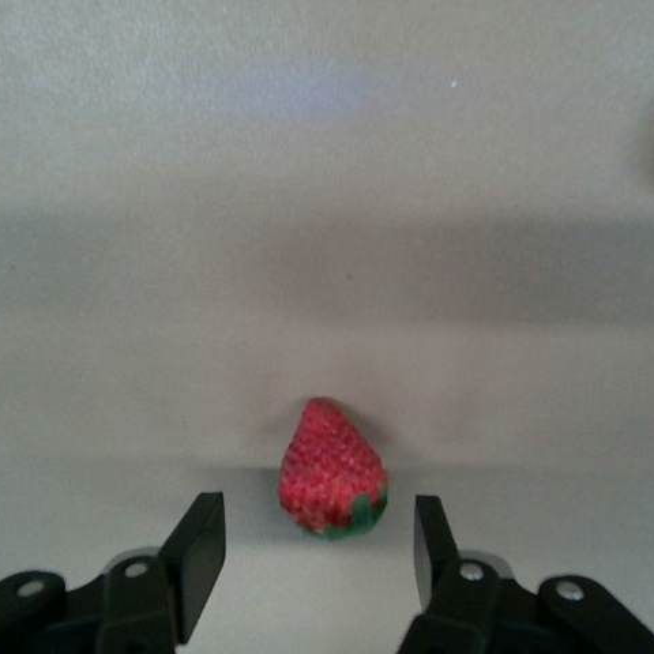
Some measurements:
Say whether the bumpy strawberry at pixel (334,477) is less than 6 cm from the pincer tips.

Yes

